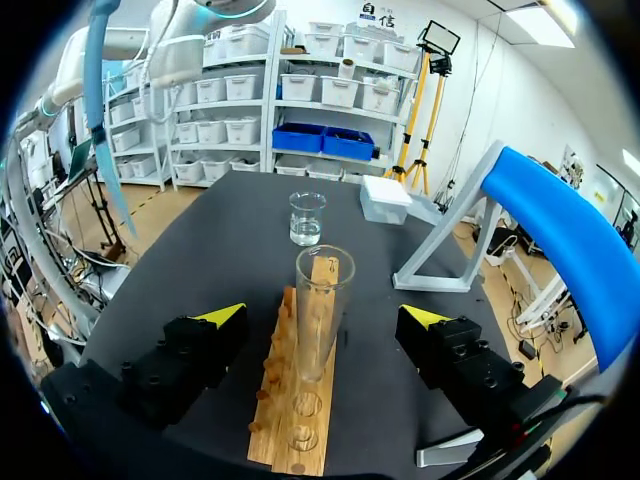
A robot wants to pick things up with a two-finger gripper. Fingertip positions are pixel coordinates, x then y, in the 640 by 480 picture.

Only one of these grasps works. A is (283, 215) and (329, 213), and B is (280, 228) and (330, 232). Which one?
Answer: A

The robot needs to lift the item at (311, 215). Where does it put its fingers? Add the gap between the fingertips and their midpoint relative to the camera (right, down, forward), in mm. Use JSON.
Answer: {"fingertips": [[283, 212], [329, 216]], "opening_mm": 84, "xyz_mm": [-32, -34, 381]}

